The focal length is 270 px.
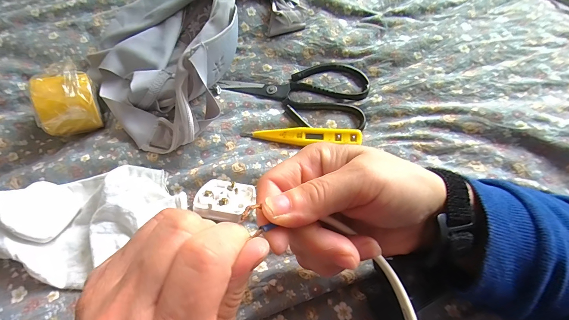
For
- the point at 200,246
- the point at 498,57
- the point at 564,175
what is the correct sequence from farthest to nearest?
the point at 498,57
the point at 564,175
the point at 200,246

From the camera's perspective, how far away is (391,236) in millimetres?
174

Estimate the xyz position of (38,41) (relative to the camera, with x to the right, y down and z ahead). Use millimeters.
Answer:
(-298, -144, 326)

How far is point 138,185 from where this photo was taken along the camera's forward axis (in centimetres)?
24.9

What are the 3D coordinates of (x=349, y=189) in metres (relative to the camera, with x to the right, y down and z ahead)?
(0.034, 0.016, 0.142)

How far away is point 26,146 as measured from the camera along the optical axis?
0.297 meters

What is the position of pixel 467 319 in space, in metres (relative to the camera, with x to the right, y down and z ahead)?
(0.142, 0.123, 0.209)

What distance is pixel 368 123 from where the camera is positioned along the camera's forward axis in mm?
297

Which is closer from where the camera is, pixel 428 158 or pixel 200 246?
pixel 200 246

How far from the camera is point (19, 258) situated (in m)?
0.222

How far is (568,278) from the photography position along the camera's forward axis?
0.535ft

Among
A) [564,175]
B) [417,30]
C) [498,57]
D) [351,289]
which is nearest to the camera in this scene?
[351,289]

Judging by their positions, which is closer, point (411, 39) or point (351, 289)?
point (351, 289)

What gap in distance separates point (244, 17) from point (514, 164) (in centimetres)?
33.6

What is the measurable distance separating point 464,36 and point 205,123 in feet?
1.019

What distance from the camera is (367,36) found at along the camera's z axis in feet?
1.109

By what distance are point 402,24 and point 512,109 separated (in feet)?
0.542

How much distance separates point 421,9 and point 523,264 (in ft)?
1.036

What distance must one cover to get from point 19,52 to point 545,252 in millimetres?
533

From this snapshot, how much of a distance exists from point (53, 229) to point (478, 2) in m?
0.529

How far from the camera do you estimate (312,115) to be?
30.8cm

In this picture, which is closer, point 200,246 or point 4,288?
point 200,246

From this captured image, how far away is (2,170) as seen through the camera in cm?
28.3
